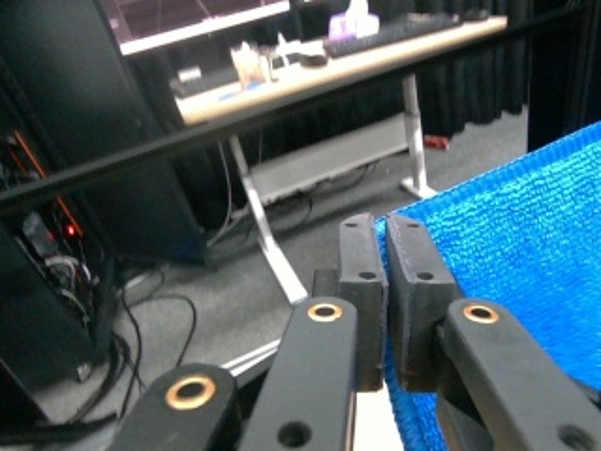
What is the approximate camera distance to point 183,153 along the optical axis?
89.1 centimetres

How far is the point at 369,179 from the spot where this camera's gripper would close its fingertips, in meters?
2.00

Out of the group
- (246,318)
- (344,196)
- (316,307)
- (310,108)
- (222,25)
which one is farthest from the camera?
(344,196)

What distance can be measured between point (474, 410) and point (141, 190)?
1.53m

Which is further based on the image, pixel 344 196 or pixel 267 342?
pixel 344 196

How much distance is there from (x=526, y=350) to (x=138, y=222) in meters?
1.67

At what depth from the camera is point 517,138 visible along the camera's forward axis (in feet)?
6.83

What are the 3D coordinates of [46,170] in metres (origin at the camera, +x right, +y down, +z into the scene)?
(-0.949, -0.208, 1.617)

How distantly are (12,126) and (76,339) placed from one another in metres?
0.80

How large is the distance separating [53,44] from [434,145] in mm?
1736

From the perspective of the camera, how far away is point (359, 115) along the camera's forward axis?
2020 mm

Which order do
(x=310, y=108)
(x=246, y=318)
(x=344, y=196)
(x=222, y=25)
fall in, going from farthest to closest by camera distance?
1. (x=344, y=196)
2. (x=246, y=318)
3. (x=222, y=25)
4. (x=310, y=108)

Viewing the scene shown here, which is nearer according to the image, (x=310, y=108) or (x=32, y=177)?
(x=310, y=108)

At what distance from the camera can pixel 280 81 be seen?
3.647 ft

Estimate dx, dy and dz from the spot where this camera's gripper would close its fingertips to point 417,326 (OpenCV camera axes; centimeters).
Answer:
(0.2, 1.2, -3.6)

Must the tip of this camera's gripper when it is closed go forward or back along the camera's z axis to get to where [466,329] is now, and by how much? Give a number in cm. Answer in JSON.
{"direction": "back", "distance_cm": 4.9}

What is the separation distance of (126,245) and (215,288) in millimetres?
415

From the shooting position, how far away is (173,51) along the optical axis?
161.2cm

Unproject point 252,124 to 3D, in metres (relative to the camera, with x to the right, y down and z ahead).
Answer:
(-0.103, -0.222, 0.916)

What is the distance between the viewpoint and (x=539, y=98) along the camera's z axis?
1.31m

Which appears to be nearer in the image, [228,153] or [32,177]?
[32,177]

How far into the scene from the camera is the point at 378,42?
1.21m

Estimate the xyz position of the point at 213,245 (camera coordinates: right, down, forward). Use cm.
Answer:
(-39.2, 9.0, 190.3)

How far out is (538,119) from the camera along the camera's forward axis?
1342 mm

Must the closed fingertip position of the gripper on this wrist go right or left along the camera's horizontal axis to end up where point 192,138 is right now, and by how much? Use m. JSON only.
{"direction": "left", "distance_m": 0.244}

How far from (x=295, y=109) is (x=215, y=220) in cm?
113.3

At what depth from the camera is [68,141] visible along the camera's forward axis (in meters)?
1.51
